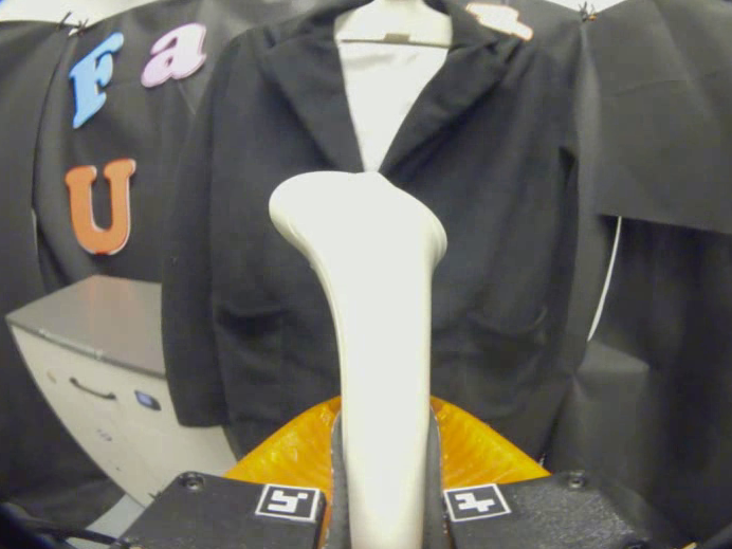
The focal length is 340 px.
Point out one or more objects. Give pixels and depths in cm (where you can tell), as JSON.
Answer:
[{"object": "pale hanger", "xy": [398, 21]}, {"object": "white garment", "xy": [382, 94], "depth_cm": 29.0}, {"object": "jacket", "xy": [255, 258], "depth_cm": 31.1}, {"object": "steamer", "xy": [369, 322], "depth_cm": 11.4}, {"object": "grey cabinet", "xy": [96, 353]}]

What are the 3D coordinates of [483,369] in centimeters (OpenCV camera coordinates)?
(11.7, 11.2, 31.8)

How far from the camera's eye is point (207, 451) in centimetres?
41.4

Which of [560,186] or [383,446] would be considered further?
[560,186]

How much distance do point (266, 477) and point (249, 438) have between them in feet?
1.066

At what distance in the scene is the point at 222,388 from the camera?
1.144 feet

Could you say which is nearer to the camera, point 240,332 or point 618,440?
point 240,332

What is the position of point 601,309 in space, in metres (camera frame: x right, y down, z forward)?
(0.672, 0.123, 0.805)

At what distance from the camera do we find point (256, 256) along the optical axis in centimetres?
31.1

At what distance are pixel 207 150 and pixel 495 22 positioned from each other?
2.725 feet

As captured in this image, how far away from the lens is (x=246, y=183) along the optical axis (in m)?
0.304

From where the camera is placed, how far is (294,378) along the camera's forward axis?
0.324 m

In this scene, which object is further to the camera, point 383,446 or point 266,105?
point 266,105

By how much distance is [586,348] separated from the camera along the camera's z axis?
825mm

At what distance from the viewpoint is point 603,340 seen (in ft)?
2.584

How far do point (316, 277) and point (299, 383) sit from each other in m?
0.125

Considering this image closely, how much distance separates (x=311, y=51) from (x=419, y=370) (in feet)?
1.125

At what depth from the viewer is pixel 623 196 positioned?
1.999 feet
